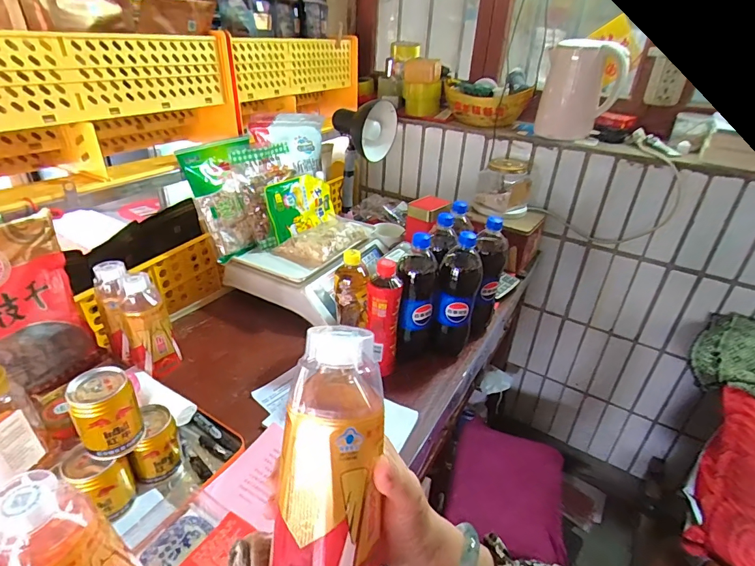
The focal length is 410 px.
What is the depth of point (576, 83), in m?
0.819
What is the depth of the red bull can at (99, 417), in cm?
46.5
